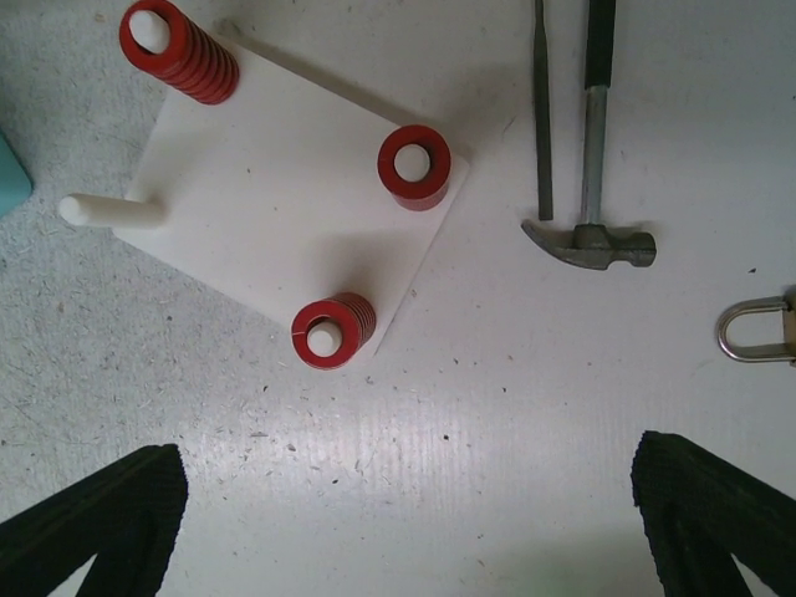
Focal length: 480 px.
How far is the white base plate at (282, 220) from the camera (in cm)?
25.5
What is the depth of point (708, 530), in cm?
7.3
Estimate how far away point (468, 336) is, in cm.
26.5
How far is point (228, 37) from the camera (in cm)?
26.0
